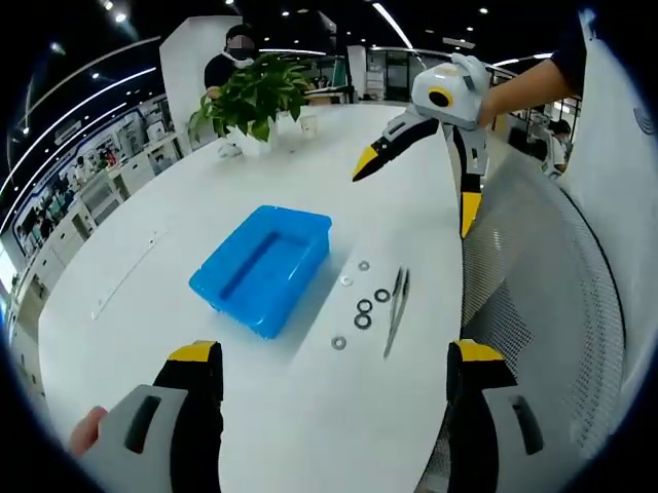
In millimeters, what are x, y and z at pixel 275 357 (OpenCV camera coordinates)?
(-60, 118, 203)

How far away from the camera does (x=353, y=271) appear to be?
28.2 cm

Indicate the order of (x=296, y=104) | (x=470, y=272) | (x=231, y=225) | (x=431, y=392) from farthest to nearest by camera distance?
(x=296, y=104)
(x=231, y=225)
(x=470, y=272)
(x=431, y=392)

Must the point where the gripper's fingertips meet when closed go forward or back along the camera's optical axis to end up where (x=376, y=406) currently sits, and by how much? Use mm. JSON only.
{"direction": "forward", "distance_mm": 45}

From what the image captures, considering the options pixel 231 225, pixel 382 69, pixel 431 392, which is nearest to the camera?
pixel 431 392

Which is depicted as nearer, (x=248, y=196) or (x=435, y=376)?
(x=435, y=376)

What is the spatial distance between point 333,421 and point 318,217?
0.795ft

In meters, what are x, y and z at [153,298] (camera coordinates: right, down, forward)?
(-0.294, 0.084, 0.260)

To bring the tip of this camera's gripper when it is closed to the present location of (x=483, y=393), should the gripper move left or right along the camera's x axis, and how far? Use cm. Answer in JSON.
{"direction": "right", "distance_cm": 5.4}

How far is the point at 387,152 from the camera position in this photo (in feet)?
0.805

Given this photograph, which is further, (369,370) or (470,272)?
(470,272)

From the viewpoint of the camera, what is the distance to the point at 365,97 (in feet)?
16.378

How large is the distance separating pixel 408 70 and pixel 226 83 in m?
6.012

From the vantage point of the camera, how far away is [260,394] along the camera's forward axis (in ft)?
0.568

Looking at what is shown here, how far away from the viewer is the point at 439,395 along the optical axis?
0.514 ft

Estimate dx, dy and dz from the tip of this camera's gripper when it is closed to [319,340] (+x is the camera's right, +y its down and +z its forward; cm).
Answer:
(-1.7, 4.1, 10.1)

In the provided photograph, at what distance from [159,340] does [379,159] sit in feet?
1.266

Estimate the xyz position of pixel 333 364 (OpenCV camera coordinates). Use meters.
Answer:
(0.002, 0.118, 0.197)

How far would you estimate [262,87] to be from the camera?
45.5 cm

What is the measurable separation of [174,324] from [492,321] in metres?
0.435

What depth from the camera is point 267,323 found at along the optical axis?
0.198 metres

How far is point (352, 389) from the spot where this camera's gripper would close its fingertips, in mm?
100

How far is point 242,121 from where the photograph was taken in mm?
497

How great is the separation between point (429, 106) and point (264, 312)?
10.86 inches

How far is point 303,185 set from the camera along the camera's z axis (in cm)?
46.2

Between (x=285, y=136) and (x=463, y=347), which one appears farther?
(x=285, y=136)

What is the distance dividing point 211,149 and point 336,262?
960 mm
